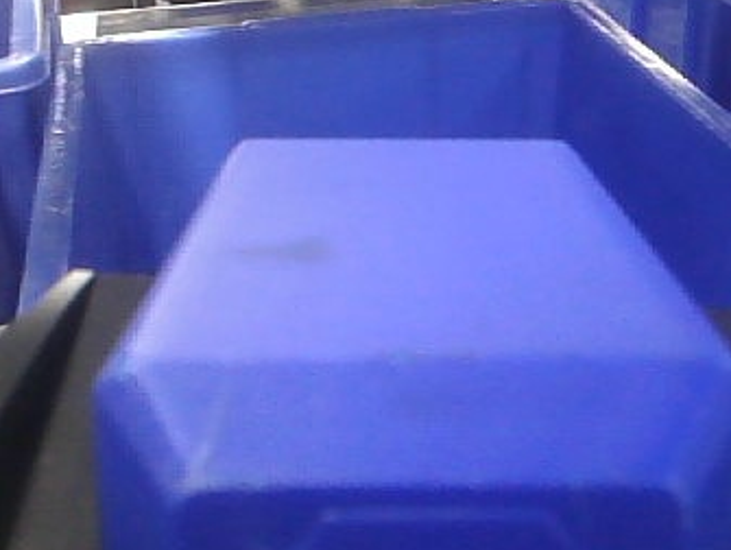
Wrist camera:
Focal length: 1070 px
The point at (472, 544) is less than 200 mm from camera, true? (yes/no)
Yes

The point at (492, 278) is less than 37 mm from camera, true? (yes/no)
No

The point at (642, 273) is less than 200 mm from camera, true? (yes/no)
Yes

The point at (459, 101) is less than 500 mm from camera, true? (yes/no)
No

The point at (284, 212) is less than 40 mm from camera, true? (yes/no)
No

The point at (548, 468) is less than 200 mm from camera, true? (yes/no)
Yes

